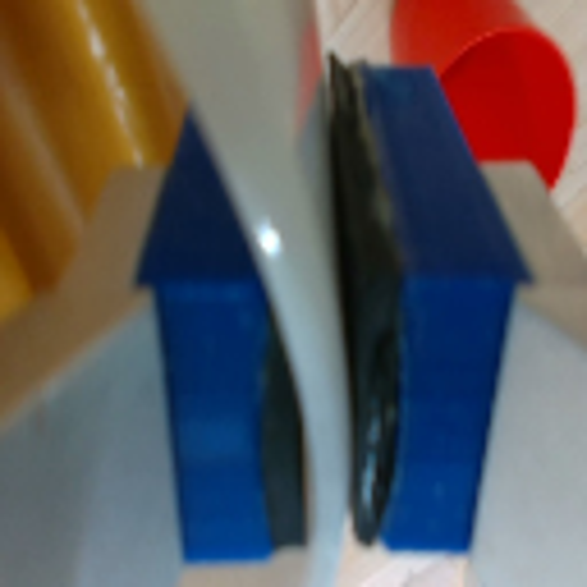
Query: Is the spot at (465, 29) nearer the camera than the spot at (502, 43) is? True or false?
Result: true
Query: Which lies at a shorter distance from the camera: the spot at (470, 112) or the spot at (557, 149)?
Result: Pretty sure it's the spot at (557, 149).
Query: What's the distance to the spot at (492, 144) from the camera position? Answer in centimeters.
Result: 28.0 cm, roughly.
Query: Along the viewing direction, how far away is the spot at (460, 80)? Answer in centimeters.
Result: Approximately 30.0 cm.
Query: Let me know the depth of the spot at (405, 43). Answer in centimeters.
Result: Depth: 26.2 cm.
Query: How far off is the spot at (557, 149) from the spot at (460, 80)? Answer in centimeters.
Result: 7.0 cm or so.
